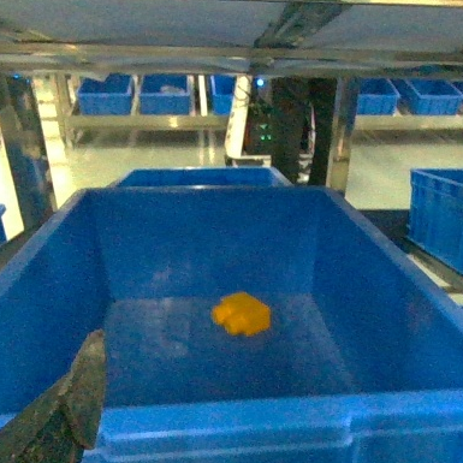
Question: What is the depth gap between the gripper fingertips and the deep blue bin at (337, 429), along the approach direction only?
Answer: 9.3 centimetres

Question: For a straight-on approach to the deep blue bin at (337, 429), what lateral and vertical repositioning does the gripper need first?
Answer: 3.3 centimetres right, then 11.8 centimetres down

